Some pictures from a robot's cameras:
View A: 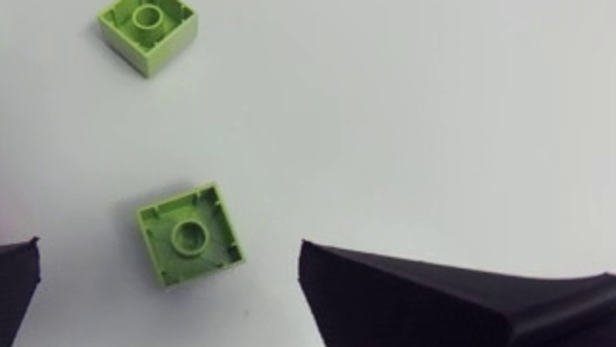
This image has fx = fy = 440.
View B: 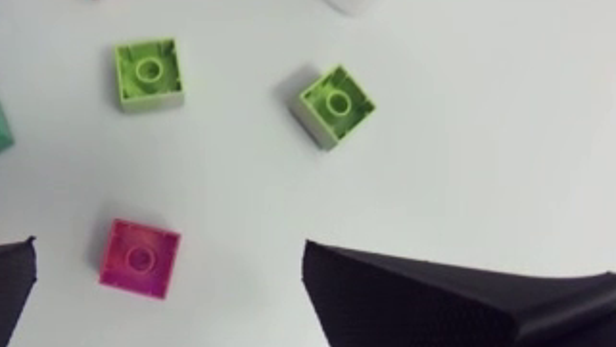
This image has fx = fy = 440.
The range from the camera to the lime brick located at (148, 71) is 207 mm.
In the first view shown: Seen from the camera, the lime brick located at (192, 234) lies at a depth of 156 mm.
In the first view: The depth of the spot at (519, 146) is 230 mm.
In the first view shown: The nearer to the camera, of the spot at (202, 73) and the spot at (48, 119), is the spot at (48, 119).
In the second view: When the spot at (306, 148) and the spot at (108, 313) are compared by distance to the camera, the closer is the spot at (108, 313).
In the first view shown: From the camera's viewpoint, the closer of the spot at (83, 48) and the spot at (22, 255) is the spot at (22, 255).
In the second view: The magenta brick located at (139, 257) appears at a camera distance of 189 mm.
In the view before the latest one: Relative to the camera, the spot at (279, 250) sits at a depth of 179 mm.
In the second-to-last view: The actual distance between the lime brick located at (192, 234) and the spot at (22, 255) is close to 77 mm.
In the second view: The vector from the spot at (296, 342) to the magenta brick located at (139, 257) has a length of 93 mm.
